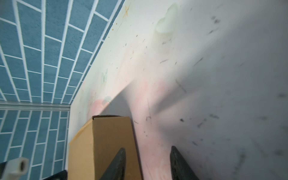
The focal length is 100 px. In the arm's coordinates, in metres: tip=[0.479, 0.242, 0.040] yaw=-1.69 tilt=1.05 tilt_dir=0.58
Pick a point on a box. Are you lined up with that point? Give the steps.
Box: at (101, 140)
Spot straight below the gripper: (161, 148)
Gap right in the picture ≈ -0.046 m
Gap up in the picture ≈ 0.008 m
Picture right, in the arm's axes = (cos(yaw), sin(yaw)) = (cos(-1.69), sin(-1.69)) = (-0.119, -0.993)
Picture up, in the arm's axes = (-sin(yaw), cos(yaw)) = (0.993, -0.119)
Move = gap right × picture right + gap up × picture up = -0.046 × (-0.119, -0.993) + 0.008 × (0.993, -0.119) = (0.013, 0.045) m
Target = tip + move = (0.479, 0.242) + (0.013, 0.045) = (0.492, 0.287) m
Distance to move = √(0.013² + 0.045²) = 0.047 m
Lined up (within 0.02 m)? 0.047 ≥ 0.02, so no
